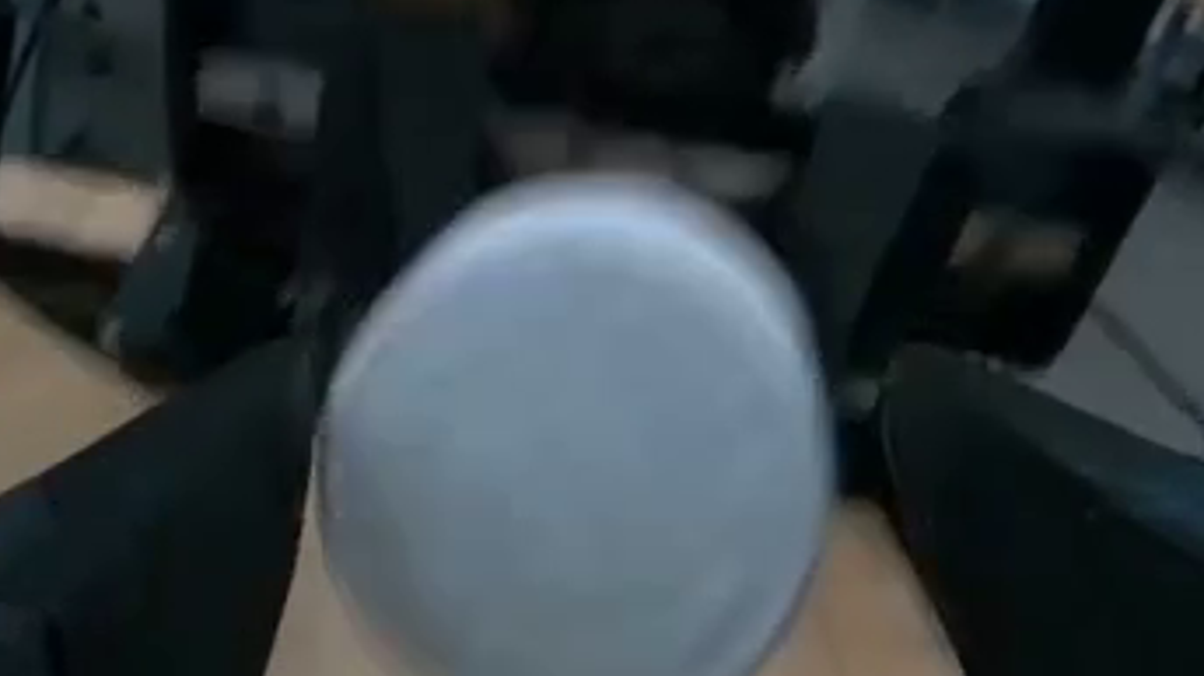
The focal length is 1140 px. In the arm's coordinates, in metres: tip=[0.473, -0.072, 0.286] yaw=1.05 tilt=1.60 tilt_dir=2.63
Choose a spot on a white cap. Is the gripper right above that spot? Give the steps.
White cap: at (575, 474)
Spot straight below the gripper: (623, 402)
Gap right in the picture ≈ -0.005 m
Gap up in the picture ≈ -0.015 m
Picture right, in the arm's axes = (cos(yaw), sin(yaw)) = (cos(1.05), sin(1.05)) = (0.498, 0.867)
Picture up, in the arm's axes = (-sin(yaw), cos(yaw)) = (-0.867, 0.498)
Move = gap right × picture right + gap up × picture up = -0.005 × (0.498, 0.867) + (-0.015) × (-0.867, 0.498) = (0.011, -0.012) m
Goal = tip + move = (0.473, -0.072) + (0.011, -0.012) = (0.484, -0.084) m
Length of the move = √(0.011² + (-0.012)²) = 0.016 m
Lined up (within 0.02 m)? 0.016 < 0.02, so yes
